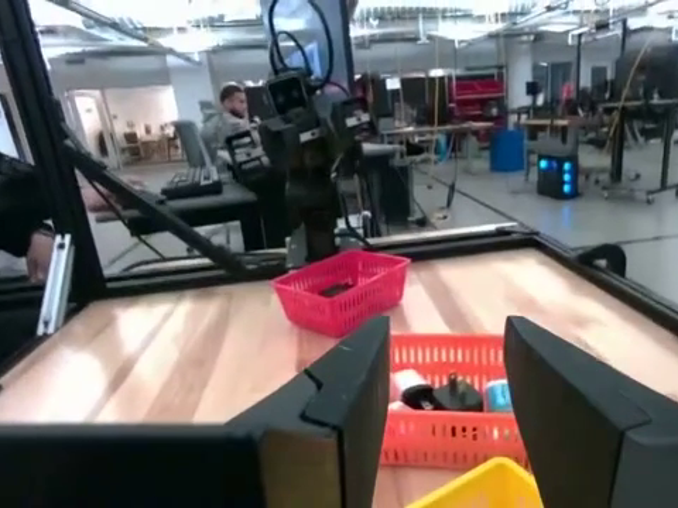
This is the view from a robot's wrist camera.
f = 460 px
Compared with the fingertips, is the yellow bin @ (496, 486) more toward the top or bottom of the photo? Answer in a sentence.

The yellow bin @ (496, 486) is nearer the bottom of the photo than the fingertips.

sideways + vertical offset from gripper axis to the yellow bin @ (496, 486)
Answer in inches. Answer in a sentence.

In gripper coordinates, pointing the fingers straight at the yellow bin @ (496, 486) calls for a shift of 1.6in to the right and 5.9in down.

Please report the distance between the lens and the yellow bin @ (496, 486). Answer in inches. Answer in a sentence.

From the lens, the yellow bin @ (496, 486) is about 9.8in away.

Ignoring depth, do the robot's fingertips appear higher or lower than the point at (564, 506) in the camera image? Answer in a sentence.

The robot's fingertips are higher in the camera image.

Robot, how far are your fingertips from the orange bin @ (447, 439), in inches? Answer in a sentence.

From the end effector fingertips to the orange bin @ (447, 439) it is 9.2in.

